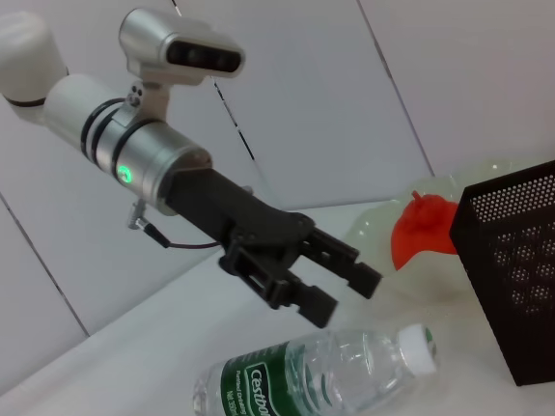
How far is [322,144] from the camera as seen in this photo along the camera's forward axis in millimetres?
888

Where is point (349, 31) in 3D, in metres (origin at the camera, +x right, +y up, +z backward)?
(0.091, 0.221, -0.736)

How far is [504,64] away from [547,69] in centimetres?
4.5

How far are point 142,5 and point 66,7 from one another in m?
0.12

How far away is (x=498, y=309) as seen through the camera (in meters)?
0.35

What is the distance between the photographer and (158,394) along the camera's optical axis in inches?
23.58

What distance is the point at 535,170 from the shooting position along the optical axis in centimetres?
36.8

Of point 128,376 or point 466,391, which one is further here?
point 128,376

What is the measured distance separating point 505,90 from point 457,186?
0.11m

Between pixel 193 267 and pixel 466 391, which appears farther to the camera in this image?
pixel 193 267

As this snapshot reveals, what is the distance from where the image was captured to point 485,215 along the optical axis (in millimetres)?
391

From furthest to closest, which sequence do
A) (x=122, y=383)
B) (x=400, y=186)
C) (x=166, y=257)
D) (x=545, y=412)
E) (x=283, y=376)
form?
(x=166, y=257)
(x=400, y=186)
(x=122, y=383)
(x=283, y=376)
(x=545, y=412)

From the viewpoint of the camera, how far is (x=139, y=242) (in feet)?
3.19

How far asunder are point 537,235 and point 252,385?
0.706ft

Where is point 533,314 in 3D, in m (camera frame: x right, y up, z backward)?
(0.146, -0.061, -0.338)

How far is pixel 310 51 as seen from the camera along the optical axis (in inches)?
31.90

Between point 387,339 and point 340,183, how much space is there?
51.3 cm

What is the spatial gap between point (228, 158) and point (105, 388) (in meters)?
0.49

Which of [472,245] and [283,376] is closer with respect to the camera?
[472,245]

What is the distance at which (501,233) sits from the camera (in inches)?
12.86

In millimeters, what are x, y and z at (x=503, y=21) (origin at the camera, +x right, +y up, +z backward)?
(220, 181, -577)

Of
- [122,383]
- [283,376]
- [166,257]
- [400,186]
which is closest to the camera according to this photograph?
[283,376]

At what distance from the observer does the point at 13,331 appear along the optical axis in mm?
877
